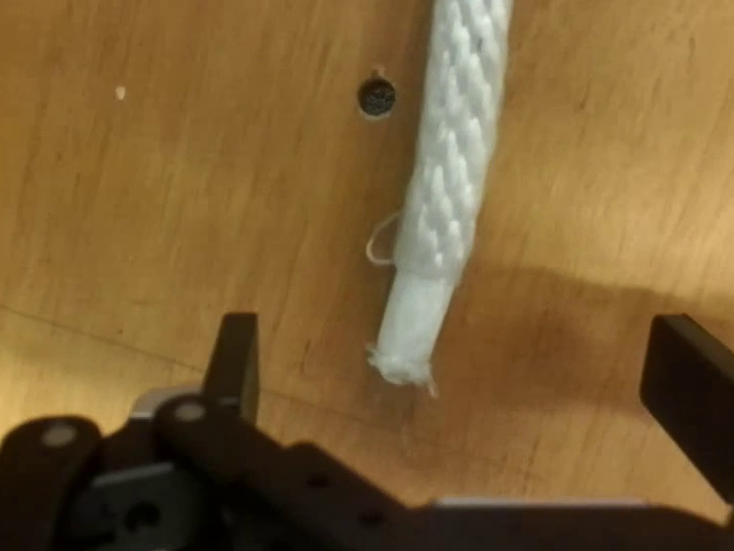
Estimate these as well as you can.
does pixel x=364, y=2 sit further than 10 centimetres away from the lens Yes.
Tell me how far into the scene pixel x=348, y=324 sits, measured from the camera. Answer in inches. 7.3 inches, roughly.
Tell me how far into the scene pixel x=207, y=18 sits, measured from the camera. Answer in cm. It's about 17.6 centimetres away.
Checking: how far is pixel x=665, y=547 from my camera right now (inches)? About 3.6 inches from the camera.
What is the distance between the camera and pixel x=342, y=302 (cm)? Around 18.4 centimetres.
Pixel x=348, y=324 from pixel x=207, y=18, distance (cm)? I get 8.4 centimetres.
